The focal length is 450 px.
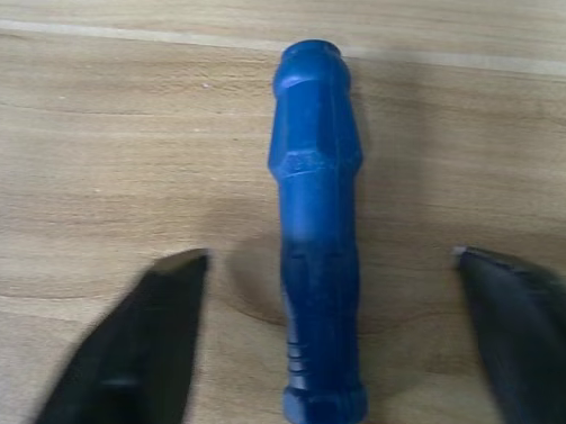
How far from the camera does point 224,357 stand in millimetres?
109

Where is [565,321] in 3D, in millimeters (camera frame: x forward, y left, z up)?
(68, -45, -17)

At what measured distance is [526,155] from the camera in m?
0.113

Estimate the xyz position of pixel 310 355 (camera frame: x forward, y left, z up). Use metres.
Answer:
(0.092, -0.006, -0.030)

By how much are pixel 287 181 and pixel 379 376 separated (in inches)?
2.00

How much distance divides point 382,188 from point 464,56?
0.148ft

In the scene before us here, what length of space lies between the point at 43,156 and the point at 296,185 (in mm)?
79

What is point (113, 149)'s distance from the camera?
0.128 m

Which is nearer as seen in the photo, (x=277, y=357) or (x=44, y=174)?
(x=277, y=357)

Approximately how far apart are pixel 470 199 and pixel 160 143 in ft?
0.280

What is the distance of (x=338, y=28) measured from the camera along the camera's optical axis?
130 mm

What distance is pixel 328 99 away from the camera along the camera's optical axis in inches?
4.07

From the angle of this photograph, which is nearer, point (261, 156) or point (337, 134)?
point (337, 134)

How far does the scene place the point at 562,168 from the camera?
0.366 feet

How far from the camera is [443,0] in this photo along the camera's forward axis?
12.8 cm

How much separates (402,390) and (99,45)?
0.427ft

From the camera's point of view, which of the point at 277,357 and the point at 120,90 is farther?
the point at 120,90

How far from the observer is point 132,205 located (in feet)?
0.404

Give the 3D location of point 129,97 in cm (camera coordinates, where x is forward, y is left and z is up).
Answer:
(13.2, 4.5, 3.4)

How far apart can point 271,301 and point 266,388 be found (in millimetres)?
21

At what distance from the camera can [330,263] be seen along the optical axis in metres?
0.096
